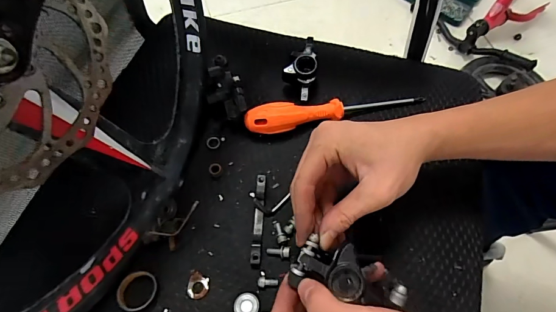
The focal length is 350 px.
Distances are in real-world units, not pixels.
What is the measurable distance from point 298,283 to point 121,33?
40.3cm

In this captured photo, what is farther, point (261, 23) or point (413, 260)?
point (261, 23)

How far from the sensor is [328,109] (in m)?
0.376

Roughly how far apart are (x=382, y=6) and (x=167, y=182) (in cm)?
101.1

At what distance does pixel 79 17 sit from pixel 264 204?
219 mm

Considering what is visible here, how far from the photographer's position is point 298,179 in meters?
0.262

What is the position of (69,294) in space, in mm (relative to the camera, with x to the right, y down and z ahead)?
(-165, 110, 293)

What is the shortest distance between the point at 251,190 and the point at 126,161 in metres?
0.120

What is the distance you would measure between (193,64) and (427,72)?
0.281 metres

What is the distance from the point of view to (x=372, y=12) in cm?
109.6

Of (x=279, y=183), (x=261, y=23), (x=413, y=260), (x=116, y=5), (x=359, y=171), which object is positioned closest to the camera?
(x=359, y=171)

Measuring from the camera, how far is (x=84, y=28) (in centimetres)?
23.2

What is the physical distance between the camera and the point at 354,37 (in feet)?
3.561

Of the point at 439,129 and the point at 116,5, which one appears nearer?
the point at 439,129

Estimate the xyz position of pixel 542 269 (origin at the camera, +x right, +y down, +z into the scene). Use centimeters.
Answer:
(58.5, 25.0, 73.7)

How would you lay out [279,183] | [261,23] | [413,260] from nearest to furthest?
1. [413,260]
2. [279,183]
3. [261,23]

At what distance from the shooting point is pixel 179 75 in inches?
14.25

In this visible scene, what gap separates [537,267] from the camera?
2.420ft

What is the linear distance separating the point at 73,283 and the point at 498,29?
4.017 feet

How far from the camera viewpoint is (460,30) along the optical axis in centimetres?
101.9

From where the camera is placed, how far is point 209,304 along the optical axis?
0.312 m

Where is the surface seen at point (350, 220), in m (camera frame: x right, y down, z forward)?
(0.055, 0.048, 0.257)

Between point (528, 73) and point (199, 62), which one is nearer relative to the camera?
point (199, 62)
